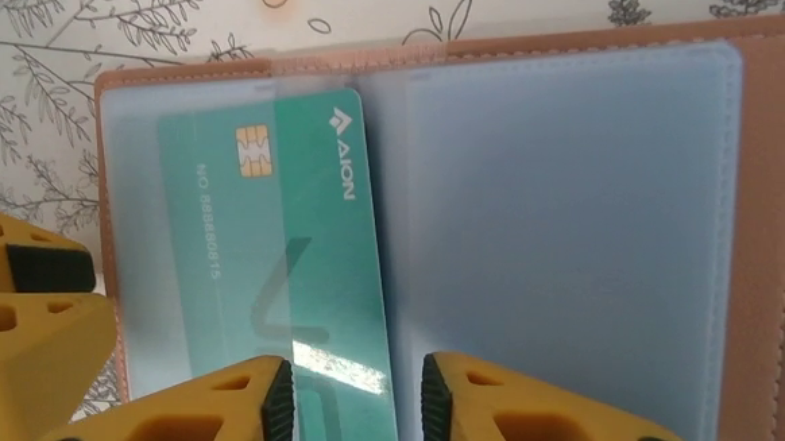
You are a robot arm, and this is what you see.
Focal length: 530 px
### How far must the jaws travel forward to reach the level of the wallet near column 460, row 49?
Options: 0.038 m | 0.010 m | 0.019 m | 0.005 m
0.038 m

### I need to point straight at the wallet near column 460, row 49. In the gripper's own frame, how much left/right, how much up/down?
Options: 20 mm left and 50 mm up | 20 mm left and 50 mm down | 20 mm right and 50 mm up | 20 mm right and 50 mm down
20 mm right and 50 mm up

